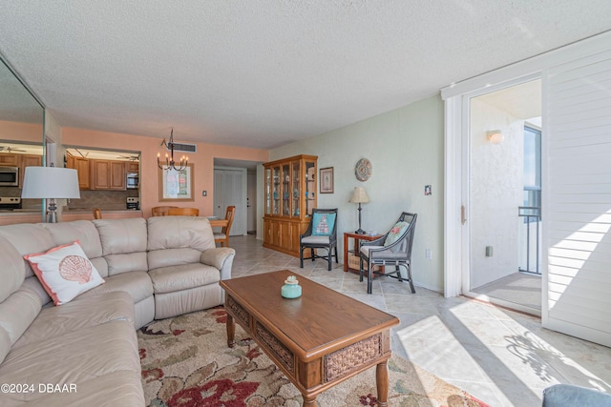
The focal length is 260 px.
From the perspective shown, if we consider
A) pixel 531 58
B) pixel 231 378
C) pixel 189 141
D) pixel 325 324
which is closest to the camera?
pixel 325 324

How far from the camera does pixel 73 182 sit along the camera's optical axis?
266 centimetres

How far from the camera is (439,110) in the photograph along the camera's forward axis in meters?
3.22

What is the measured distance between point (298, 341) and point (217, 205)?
7.39m

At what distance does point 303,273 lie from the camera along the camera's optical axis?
161 inches

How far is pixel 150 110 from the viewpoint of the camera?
148 inches

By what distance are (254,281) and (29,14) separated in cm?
245

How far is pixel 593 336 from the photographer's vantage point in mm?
2084

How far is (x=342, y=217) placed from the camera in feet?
15.7

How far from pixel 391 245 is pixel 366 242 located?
1.74 ft

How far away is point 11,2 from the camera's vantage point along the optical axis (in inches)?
67.4

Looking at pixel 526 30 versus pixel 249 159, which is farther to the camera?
pixel 249 159

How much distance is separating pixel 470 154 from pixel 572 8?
5.08 feet

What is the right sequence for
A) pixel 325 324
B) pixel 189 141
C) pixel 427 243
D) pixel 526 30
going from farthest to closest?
pixel 189 141 → pixel 427 243 → pixel 526 30 → pixel 325 324

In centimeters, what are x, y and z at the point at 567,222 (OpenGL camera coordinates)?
(222, -16, -224)

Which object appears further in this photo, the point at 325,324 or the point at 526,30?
the point at 526,30

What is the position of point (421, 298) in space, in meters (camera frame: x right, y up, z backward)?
(1.32, -1.09, -3.00)

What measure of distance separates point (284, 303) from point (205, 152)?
5.24 metres

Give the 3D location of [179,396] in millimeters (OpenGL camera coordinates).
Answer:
(-704, -1086, -1479)

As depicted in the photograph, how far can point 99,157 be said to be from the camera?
21.4ft

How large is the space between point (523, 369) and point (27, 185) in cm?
416

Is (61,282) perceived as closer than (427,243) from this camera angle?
Yes

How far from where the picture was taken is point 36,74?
8.86 feet
